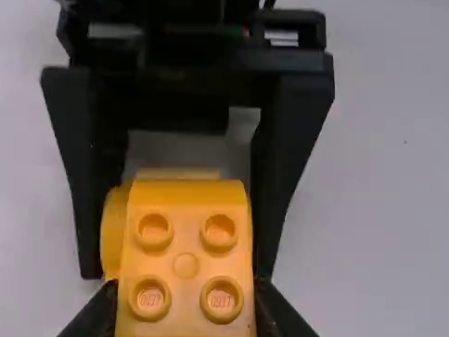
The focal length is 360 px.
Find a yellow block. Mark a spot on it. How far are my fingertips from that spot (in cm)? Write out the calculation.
Where the fingertips would meet: pixel (186, 297), depth ≈ 9.5 cm
Yellow block: pixel (175, 236), depth ≈ 9.2 cm
Ahead = object depth − fingertip depth = 9.2 − 9.5 = -0.3 cm
Right of the fingertips ≈ -0.3 cm
Down from the fingertips ≈ -1.7 cm
Distance = √(ahead² + right² + down²) = √((-0.3)² + (-0.3)² + (-1.7)²) = 1.8 cm
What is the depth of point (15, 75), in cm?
23.2
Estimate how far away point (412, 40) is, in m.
0.248
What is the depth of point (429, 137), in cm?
19.6
